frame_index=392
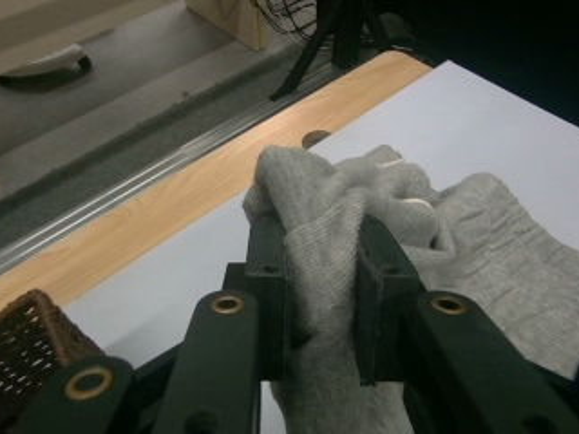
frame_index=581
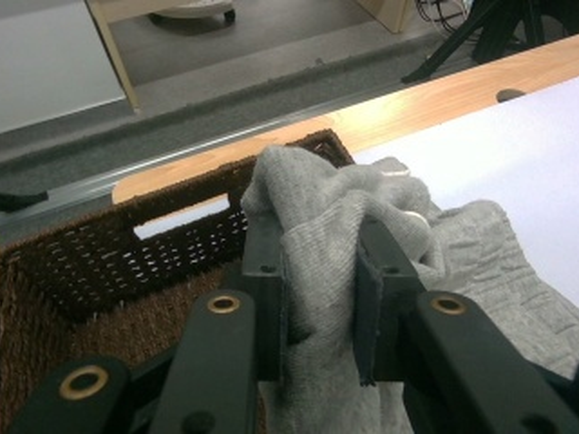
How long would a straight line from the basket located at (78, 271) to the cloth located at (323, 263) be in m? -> 0.27 metres
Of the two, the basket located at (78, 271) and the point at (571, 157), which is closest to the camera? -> the basket located at (78, 271)
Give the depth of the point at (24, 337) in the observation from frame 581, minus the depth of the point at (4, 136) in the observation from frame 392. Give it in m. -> -1.19 metres
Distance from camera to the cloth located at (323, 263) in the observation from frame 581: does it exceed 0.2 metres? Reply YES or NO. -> NO
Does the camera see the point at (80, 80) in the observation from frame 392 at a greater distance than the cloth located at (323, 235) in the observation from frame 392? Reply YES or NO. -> YES
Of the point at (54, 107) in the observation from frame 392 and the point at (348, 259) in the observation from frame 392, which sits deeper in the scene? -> the point at (54, 107) in the observation from frame 392
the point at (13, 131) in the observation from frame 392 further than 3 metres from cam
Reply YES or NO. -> NO
